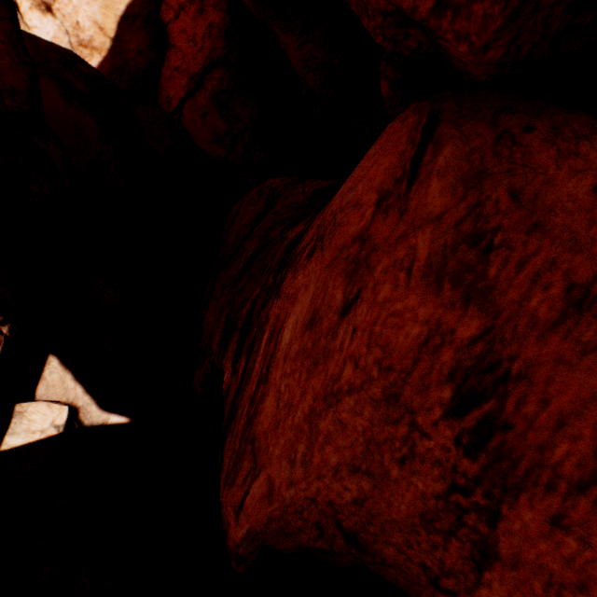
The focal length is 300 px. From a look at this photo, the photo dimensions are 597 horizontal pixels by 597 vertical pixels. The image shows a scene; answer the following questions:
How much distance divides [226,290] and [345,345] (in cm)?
357

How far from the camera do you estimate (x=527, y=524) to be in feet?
5.82

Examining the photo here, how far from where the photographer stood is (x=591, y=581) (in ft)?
5.23

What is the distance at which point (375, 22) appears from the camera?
7.57 feet

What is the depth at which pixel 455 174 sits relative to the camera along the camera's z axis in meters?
2.45

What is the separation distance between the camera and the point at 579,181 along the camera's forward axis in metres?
2.06

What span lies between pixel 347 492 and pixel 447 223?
2.37 meters

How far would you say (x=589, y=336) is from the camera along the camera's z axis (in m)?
1.83

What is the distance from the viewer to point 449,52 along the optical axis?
6.67ft

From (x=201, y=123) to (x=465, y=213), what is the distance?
17017mm

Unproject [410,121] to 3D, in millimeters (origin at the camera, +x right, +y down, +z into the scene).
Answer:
(1079, -1697, 2865)

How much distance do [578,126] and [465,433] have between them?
2.39m

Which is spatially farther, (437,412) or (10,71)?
(10,71)

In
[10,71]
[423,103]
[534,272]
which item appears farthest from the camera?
[10,71]

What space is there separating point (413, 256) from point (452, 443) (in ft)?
4.64

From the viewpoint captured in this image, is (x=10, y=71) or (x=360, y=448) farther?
(x=10, y=71)

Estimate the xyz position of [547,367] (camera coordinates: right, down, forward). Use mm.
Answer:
(1571, 439, 1887)

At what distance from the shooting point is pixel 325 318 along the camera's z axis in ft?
9.28

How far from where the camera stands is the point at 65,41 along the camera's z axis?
46.7 ft

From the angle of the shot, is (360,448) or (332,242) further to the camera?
(332,242)

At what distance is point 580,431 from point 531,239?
124cm

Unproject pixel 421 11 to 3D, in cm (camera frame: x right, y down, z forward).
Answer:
(77, -179, 186)

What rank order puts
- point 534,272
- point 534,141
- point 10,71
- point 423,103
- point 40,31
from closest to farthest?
point 534,272
point 534,141
point 423,103
point 10,71
point 40,31
